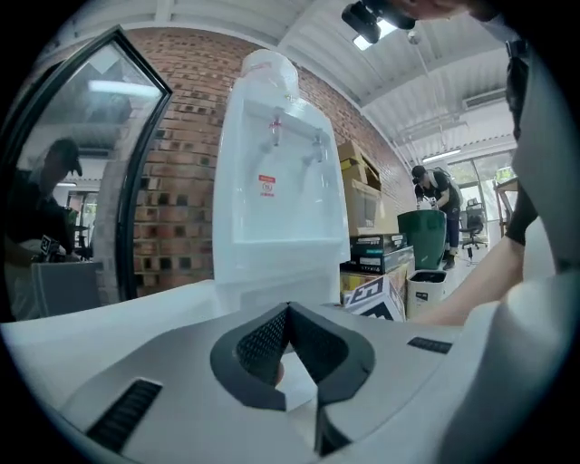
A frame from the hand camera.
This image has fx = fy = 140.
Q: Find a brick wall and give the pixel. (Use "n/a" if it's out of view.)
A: column 177, row 180
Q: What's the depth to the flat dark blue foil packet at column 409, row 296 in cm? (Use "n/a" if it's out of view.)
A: n/a
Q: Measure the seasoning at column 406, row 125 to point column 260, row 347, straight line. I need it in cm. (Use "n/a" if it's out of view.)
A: n/a
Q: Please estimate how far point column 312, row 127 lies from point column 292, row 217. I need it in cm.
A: 25.0 centimeters
